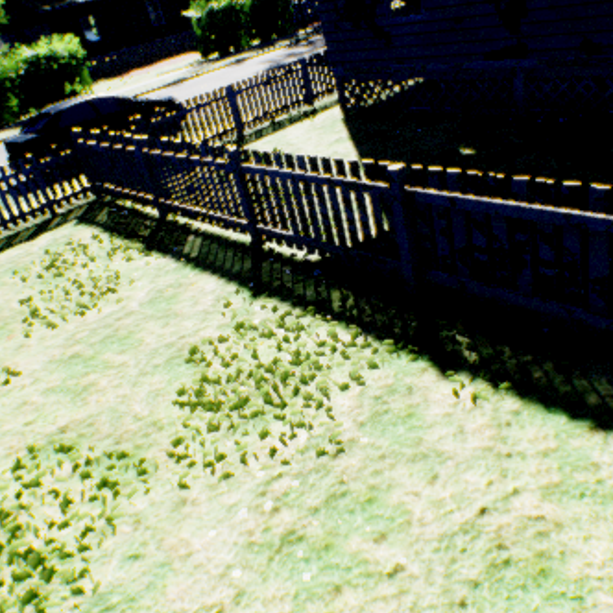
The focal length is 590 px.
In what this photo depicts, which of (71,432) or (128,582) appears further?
(71,432)

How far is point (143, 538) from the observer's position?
457 cm

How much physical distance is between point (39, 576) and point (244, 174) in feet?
17.7

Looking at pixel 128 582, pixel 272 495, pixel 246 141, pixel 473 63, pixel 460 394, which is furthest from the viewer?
pixel 246 141

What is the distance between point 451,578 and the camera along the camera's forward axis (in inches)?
149

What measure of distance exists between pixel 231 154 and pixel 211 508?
4863 mm

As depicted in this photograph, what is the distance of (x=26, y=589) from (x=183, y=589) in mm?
1131

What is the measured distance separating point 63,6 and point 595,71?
116 ft

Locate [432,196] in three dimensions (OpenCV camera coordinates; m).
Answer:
(1.24, -1.10, 5.72)

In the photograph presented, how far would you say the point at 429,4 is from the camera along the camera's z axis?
453 inches

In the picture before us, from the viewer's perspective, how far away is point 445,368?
545 centimetres

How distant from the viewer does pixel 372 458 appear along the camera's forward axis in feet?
15.5

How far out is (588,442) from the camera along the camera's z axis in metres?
4.41

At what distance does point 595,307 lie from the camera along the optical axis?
508cm

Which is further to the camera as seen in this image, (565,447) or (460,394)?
(460,394)

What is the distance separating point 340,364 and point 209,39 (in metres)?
29.8

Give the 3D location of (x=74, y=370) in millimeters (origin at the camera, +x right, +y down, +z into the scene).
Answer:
(-2644, 697, 6835)

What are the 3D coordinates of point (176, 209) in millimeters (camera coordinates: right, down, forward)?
(-2262, -1722, 10174)

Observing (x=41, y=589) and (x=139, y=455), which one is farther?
(x=139, y=455)

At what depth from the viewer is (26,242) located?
36.6ft

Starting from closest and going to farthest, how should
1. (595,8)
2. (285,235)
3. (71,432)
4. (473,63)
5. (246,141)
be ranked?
(71,432) → (285,235) → (595,8) → (473,63) → (246,141)

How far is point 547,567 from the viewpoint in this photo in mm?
3700

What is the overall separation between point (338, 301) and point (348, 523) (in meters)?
2.99
